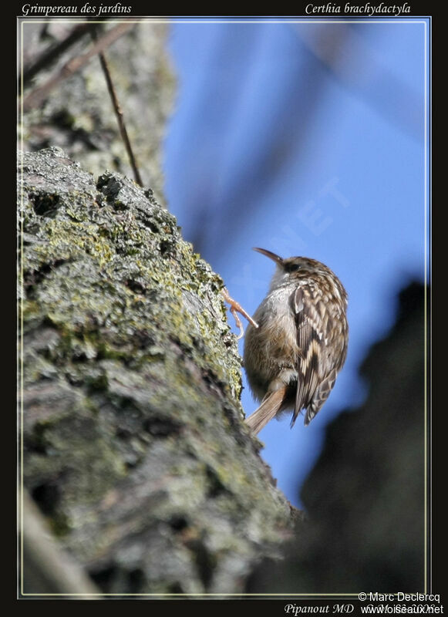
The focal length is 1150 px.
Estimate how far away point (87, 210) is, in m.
0.423
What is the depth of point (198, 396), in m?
0.381
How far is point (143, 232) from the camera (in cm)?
42.9
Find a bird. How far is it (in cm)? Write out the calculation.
Location: (295, 340)
Opposite edges: (257, 433), (311, 258)
Size in pixels = √((311 − 257)² + (433 − 258)²) = 183 px
Physical size ≈ 9.2 cm
Depth = focal length × physical size / size in pixels = 1150 × 9.2 / 183 = 57.8 cm
